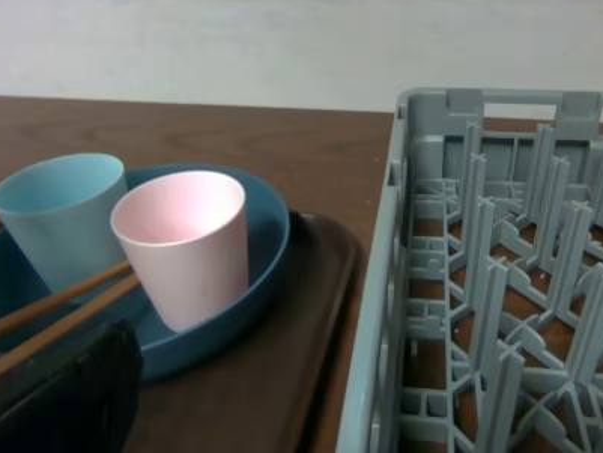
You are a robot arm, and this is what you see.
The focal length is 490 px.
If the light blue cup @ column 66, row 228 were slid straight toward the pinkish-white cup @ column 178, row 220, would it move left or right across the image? right
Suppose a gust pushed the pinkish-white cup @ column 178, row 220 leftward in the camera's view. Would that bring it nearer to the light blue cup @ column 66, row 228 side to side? yes
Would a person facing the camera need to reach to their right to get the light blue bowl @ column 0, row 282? yes
